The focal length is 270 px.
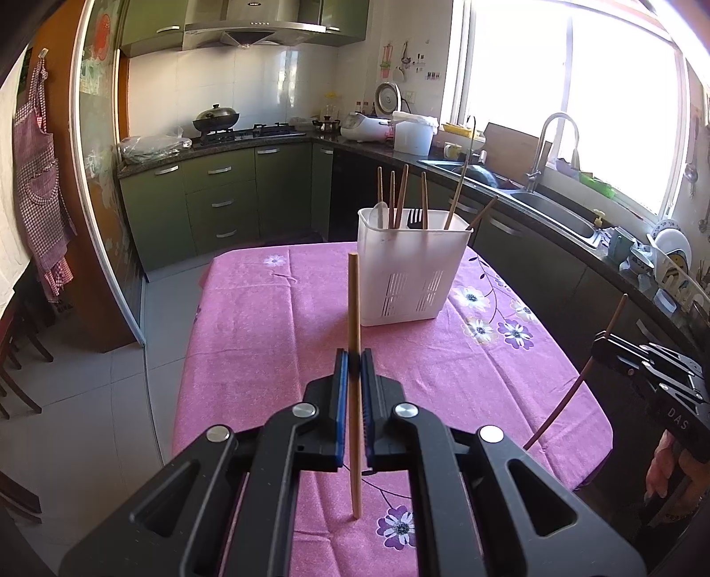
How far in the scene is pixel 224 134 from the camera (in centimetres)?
146.9

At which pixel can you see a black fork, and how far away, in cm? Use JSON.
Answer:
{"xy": [414, 217], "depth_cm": 35.6}

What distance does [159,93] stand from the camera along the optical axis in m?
1.173

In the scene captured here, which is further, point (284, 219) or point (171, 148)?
point (284, 219)

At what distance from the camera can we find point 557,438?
245 mm

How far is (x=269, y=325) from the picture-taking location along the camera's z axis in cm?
37.9

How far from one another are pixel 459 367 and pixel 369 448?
314 mm

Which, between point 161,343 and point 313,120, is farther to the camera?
point 313,120

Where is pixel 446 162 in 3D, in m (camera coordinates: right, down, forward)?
(0.457, -0.628, 1.175)

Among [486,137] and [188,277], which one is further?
[188,277]

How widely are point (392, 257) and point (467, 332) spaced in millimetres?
187

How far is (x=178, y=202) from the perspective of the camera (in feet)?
4.397

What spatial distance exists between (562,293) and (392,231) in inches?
27.55

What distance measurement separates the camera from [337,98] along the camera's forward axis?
1.898 m

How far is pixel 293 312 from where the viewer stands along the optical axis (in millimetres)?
405

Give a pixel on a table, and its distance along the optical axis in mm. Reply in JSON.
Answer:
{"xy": [275, 337], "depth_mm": 362}

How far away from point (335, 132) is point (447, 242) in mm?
1851

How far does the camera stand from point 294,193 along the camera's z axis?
5.855ft

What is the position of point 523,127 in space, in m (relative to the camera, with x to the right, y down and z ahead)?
(0.945, -0.903, 1.084)
